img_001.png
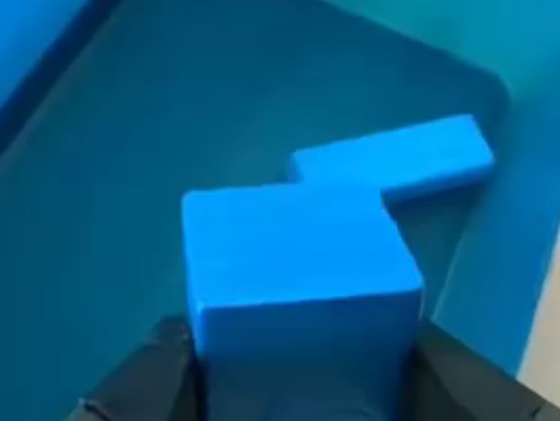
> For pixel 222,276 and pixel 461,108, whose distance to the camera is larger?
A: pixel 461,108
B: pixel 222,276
A
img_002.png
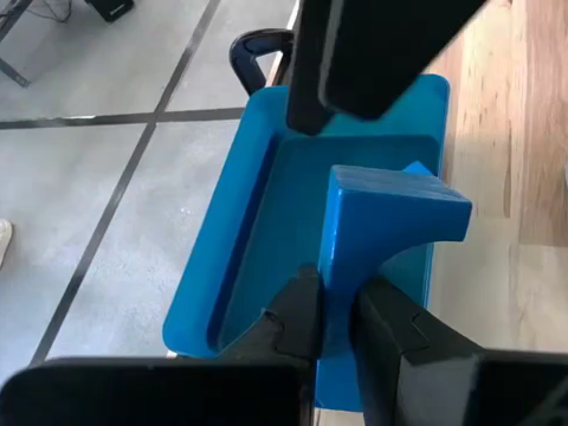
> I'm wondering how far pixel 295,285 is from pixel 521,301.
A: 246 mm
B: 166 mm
A
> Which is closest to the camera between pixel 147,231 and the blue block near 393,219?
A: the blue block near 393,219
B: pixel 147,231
A
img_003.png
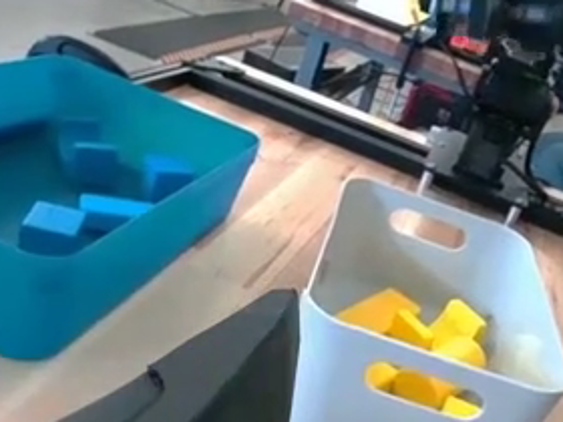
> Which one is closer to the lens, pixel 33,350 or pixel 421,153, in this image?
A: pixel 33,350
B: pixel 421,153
A
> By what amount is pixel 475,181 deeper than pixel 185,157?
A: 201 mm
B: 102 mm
A
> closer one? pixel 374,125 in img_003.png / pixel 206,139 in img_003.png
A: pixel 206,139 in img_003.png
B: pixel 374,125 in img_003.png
A
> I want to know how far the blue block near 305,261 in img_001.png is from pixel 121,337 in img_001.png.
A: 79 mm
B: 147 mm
B
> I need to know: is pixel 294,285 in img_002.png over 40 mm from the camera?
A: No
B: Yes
B
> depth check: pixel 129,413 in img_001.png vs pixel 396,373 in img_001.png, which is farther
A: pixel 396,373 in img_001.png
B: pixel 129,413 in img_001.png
A
